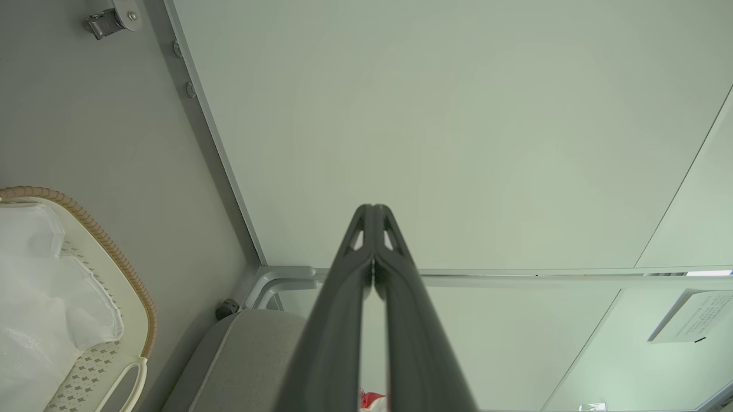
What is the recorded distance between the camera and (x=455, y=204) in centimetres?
75.3

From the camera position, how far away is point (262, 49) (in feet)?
1.89

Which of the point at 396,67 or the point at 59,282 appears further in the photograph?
the point at 396,67

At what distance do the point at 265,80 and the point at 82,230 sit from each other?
1.413 ft

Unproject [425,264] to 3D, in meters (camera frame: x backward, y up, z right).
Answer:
(-0.884, -0.178, 0.182)

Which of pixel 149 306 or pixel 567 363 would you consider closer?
pixel 149 306

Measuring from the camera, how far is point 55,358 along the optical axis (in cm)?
36.5

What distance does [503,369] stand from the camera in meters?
1.14

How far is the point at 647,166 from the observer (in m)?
0.63

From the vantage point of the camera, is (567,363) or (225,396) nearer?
(225,396)

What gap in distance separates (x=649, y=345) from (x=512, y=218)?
0.80 meters

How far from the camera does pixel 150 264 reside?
583mm

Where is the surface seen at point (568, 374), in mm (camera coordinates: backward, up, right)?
(-1122, -670, 803)

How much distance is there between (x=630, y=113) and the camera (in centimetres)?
56.7

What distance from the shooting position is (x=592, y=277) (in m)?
0.84

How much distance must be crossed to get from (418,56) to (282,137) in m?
0.35

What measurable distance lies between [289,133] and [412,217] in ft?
1.28

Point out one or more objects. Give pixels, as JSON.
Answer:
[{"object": "red scrap", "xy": [371, 400]}]
